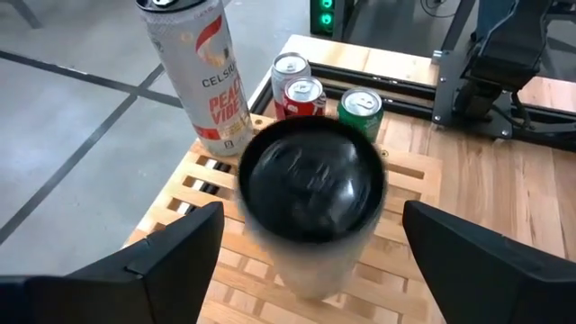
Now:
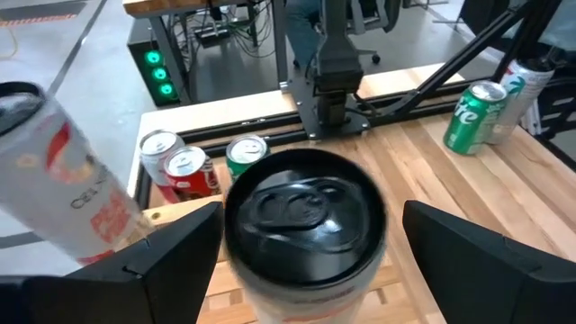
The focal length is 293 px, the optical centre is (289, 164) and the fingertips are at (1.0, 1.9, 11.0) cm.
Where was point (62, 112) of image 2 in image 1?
[221, 7]
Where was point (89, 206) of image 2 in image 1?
[213, 89]
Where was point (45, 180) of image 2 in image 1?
[193, 57]
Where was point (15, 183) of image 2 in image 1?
[176, 50]
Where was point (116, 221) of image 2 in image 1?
[227, 110]
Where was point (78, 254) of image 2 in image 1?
[195, 122]
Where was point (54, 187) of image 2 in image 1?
[196, 64]
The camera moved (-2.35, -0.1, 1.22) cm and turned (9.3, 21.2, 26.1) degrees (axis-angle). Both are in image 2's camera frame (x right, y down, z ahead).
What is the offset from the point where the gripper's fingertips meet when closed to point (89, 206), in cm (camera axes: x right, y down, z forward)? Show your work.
Match in image 1: (213, 89)
Lens distortion: small, but the shift is too small to rely on once the turn is undone
Depth by eye ≈ 18.1 cm
Right of the camera = (x - centre x) × depth / focal length = (89 - 289) × 18.1 / 293 = -12.4 cm
Down from the camera = (y - centre y) × depth / focal length = (206 - 164) × 18.1 / 293 = 2.6 cm
Offset = (right, down, depth) - fingertips = (-12.4, 2.6, 18.1) - (1.0, 1.9, 11.0) = (-13.4, 0.7, 7.1) cm
If I closed now, would that point be between the fingertips? no
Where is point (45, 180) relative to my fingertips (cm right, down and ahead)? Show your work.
Match in image 1: (193, 57)
Lens distortion: small, but the shift is too small to rely on once the turn is undone
Depth by eye ≈ 15.6 cm
Right of the camera ≈ -13.2 cm
Down from the camera ≈ 0.9 cm
Offset = (right, down, depth) - fingertips = (-13.2, 0.9, 15.6) - (1.0, 1.9, 11.0) = (-14.2, -1.0, 4.6) cm
If I closed now, would that point be between the fingertips? no
